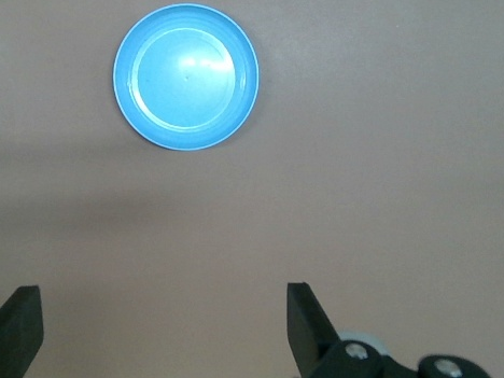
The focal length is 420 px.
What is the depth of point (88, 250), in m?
0.617
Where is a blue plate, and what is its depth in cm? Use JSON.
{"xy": [185, 70], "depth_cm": 57.8}
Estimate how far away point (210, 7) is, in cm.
57.7
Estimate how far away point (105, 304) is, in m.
0.626
